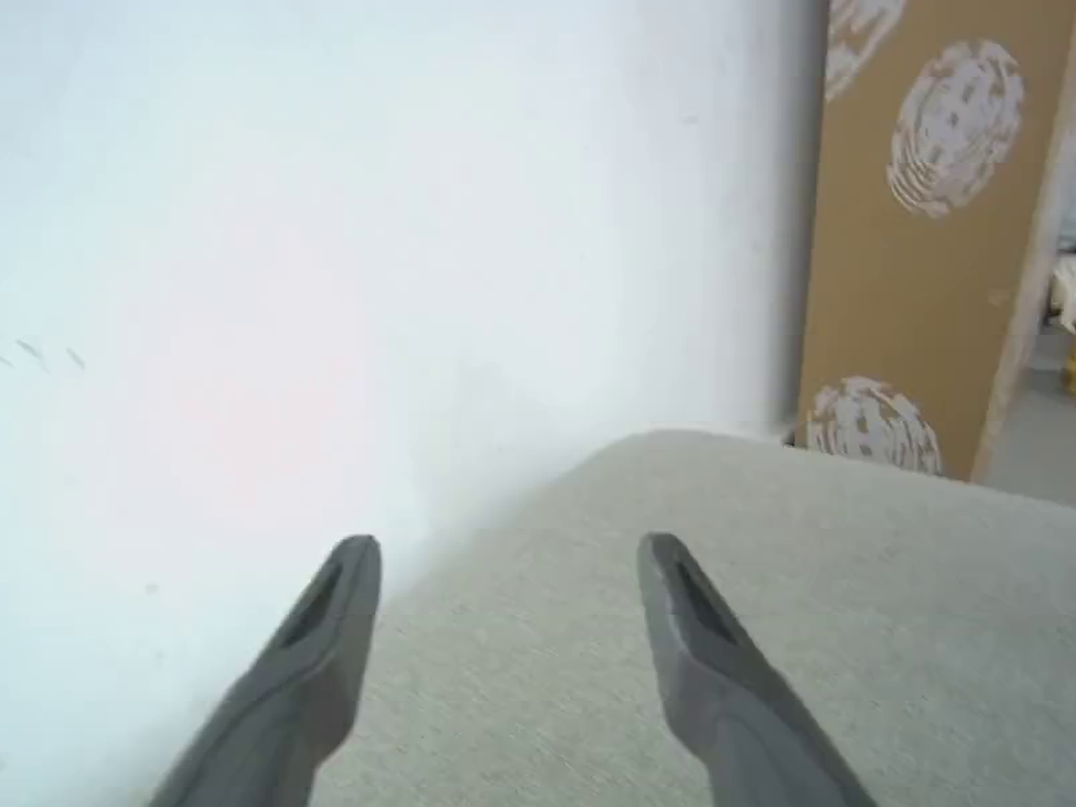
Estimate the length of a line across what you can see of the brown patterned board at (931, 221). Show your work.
Real size ≈ 28.3 cm
Opposite edges: (817, 207), (1050, 236)
Apparent size = √((1050 − 817)² + (236 − 207)²) = 235 px
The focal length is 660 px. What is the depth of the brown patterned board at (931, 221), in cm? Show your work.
Distance from the camera = focal length × real size / apparent size = 660 × 28.3 / 235 = 79.5 cm
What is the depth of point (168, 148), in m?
0.371
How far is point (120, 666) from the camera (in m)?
0.430
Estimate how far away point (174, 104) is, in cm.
36.8
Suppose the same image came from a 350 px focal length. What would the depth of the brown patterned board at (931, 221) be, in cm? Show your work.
Distance from the camera = focal length × real size / apparent size = 350 × 28.3 / 235 = 42.1 cm
